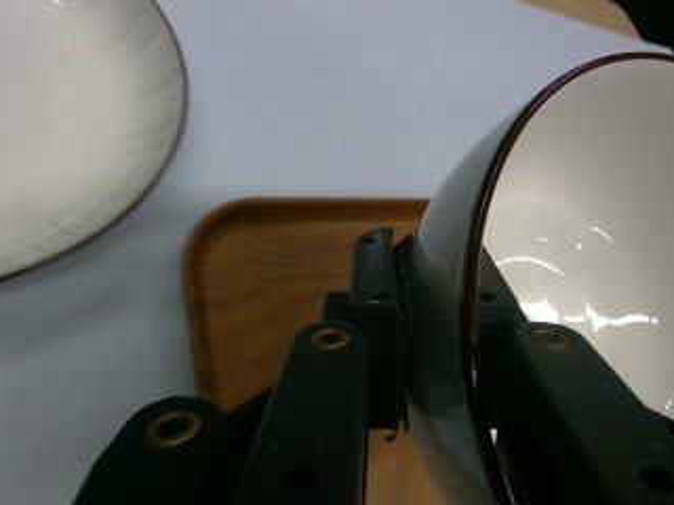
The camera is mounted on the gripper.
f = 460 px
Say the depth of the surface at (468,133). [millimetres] The surface at (468,133) has a depth from the camera of 301 mm.
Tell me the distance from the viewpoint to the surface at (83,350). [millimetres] The estimated depth of the surface at (83,350) from the camera is 165 mm.
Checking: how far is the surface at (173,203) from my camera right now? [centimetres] The surface at (173,203) is at a depth of 20 cm.
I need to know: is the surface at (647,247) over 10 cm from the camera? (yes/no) Yes
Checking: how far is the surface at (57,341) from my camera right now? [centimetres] The estimated depth of the surface at (57,341) from the camera is 16 cm.
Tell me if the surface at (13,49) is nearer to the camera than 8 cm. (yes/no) No
